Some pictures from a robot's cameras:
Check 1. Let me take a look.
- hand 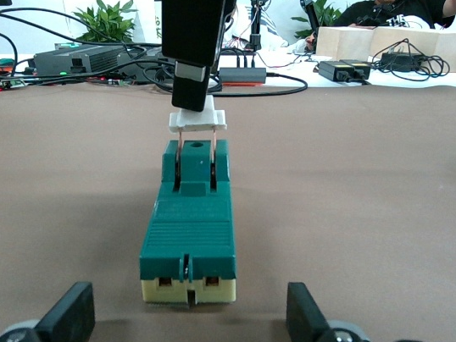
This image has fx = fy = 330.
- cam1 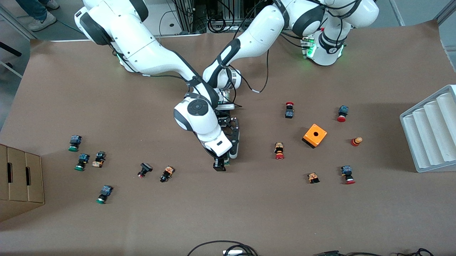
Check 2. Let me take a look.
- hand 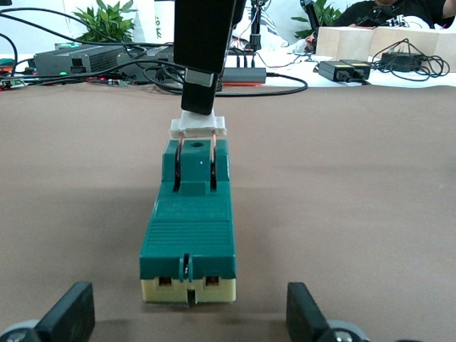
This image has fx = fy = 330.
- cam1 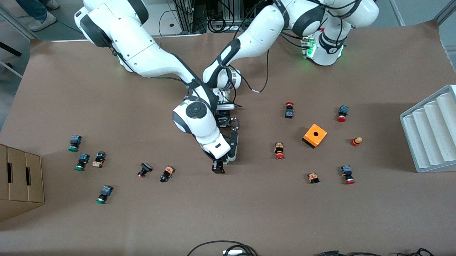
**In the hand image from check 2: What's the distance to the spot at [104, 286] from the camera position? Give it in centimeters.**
16.2 centimeters

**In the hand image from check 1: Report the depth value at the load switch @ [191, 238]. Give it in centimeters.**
15.3 centimeters

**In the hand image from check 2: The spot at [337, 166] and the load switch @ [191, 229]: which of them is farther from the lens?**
the spot at [337, 166]

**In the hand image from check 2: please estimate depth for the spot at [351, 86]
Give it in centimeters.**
63.2 centimeters

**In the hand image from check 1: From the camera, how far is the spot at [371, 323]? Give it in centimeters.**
14.4 centimeters

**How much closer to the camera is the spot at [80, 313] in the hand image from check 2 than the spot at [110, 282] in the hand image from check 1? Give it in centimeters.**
3.2 centimeters

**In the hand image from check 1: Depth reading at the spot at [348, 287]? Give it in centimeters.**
16.3 centimeters

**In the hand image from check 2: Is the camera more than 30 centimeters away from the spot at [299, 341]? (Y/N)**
N

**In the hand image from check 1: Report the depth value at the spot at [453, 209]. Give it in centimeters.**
23.2 centimeters

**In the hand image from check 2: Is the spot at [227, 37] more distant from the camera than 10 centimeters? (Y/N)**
Y

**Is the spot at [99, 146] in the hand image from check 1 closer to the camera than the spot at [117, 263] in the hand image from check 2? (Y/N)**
N

